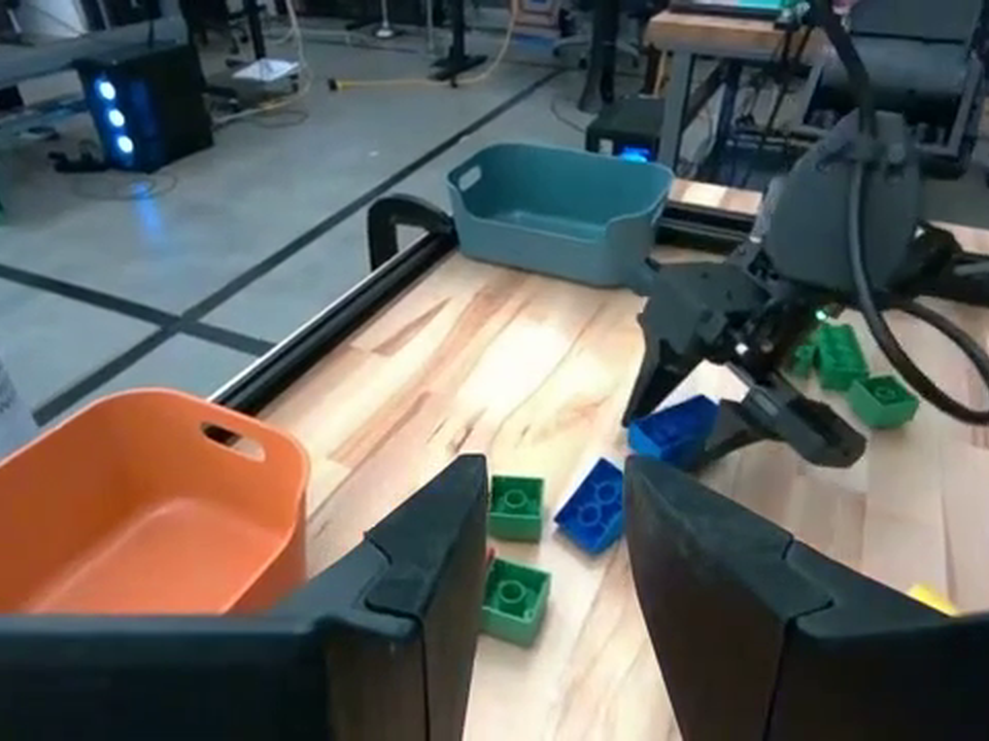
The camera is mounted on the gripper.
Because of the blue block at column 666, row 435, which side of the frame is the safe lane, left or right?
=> left
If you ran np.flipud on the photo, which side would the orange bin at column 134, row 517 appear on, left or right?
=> left
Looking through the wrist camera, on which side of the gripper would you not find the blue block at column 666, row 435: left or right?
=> left
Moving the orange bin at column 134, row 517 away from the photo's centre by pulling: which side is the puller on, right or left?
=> left
